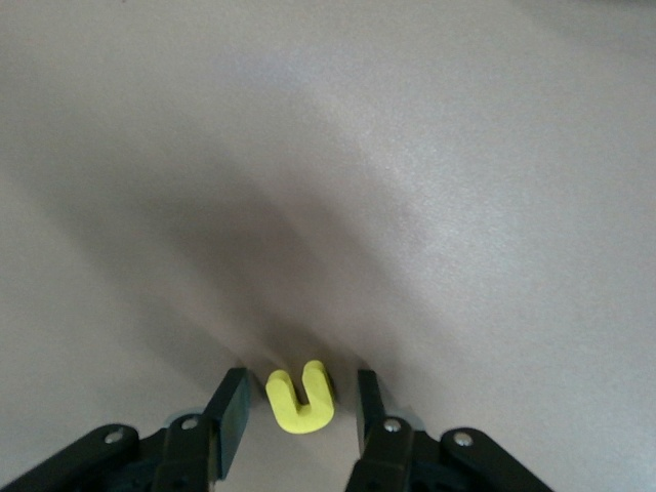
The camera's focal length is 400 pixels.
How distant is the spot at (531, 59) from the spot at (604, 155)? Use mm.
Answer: Taking depth into account, the spot at (604, 155) and the spot at (531, 59) are 44mm apart.
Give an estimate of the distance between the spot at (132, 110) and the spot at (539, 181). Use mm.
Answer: The distance from the spot at (132, 110) to the spot at (539, 181) is 153mm.
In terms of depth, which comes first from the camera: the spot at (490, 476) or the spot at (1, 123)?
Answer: For the spot at (490, 476) versus the spot at (1, 123), closer to the camera is the spot at (490, 476).
